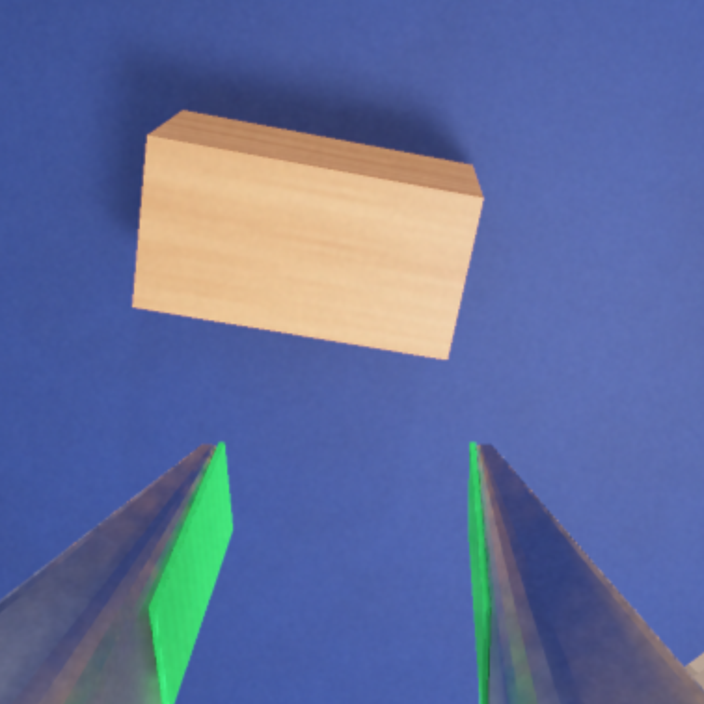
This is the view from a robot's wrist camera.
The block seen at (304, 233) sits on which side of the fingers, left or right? left
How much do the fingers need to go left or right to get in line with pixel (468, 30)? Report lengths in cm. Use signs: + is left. -2.0
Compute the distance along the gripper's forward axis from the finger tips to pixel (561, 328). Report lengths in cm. 14.5
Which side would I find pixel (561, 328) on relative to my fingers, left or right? right
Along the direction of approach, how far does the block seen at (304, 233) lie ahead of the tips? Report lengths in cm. 10.8
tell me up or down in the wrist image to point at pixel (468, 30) up
